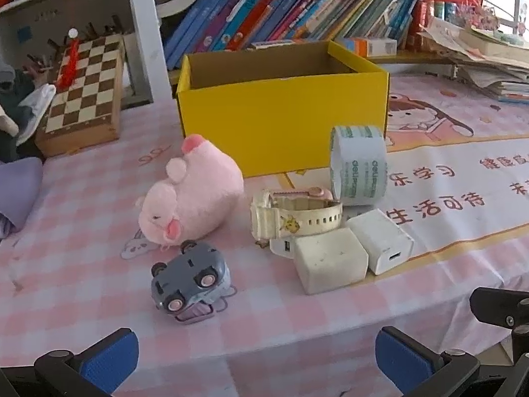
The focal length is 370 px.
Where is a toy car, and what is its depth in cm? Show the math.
Position in the image: (190, 278)
Endpoints: (154, 301), (226, 265)
Size in pixels = sqrt((226 - 154)^2 + (301 - 265)^2) = 80 px
Real size ≈ 6.0 cm
Distance = focal length * real size / size in pixels = 370 * 6.0 / 80 = 27.8 cm
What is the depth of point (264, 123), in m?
0.386
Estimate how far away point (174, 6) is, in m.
0.605
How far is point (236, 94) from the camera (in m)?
0.359
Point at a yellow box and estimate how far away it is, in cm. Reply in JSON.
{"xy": [282, 119], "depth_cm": 38.5}
